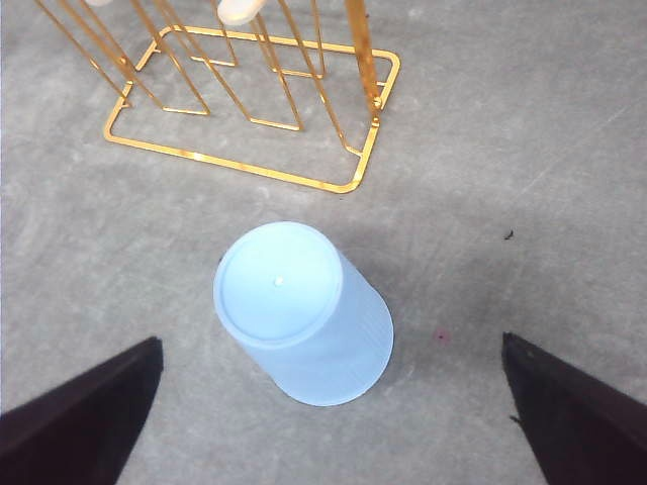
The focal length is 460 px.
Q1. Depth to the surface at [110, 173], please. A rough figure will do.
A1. About 0.38 metres.

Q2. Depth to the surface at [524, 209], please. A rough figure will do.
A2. About 0.30 metres.

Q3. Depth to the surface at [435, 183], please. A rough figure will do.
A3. About 0.32 metres.

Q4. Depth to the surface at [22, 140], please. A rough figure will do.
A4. About 0.41 metres.

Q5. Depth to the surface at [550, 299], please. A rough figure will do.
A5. About 0.27 metres.

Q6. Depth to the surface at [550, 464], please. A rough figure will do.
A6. About 0.09 metres.

